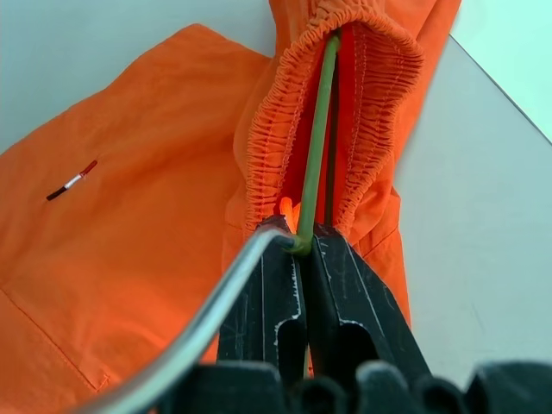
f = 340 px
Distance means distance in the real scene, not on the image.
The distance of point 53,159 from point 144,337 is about 142 mm.
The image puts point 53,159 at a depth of 239 mm.
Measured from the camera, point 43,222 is 227 mm away.
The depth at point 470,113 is 249 mm.
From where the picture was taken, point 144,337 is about 206 mm away.
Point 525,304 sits 226 mm from the camera.
